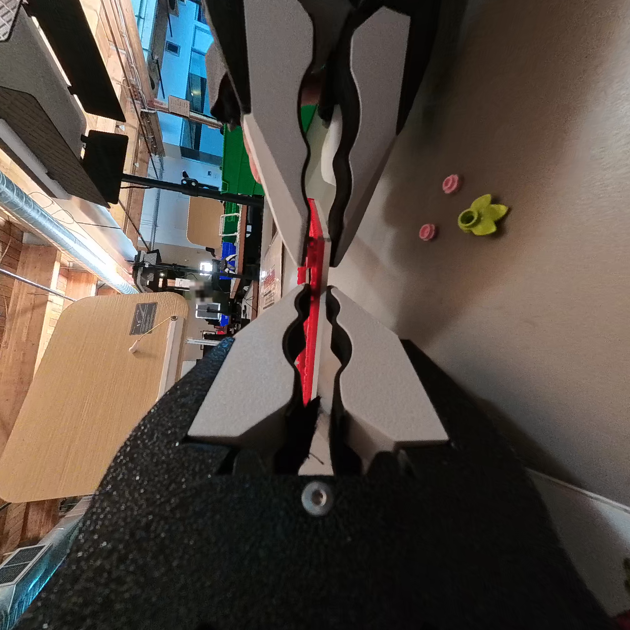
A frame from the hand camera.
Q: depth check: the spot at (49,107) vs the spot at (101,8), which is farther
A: the spot at (101,8)
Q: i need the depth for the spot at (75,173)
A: 455 mm
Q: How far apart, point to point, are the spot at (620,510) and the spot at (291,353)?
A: 96 mm
